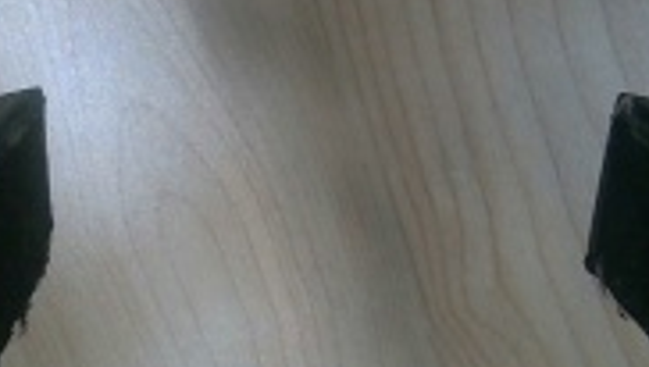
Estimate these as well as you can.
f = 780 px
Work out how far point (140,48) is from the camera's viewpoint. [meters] 0.161 meters
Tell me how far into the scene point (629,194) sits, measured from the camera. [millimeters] 99 millimeters
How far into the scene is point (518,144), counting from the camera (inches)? 6.8 inches
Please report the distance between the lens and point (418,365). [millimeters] 187 millimeters
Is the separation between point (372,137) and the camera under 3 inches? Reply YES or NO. NO
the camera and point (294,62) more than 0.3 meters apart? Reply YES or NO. NO
